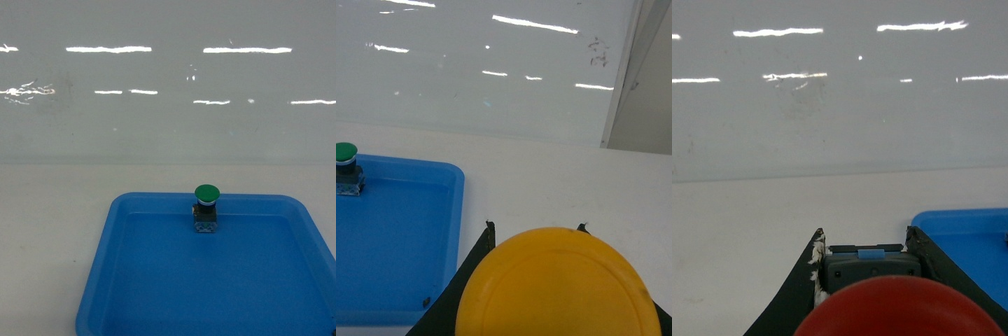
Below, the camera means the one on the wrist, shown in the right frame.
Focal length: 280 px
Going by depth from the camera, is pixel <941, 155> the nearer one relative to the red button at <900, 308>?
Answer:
nope
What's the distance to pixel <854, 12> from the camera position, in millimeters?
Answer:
483 millimeters
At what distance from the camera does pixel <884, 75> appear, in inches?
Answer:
20.6 inches
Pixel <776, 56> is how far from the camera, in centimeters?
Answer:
50.3 centimeters
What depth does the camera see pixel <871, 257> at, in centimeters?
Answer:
8.5 centimeters
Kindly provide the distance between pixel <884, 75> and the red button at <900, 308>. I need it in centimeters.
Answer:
51.1 centimeters
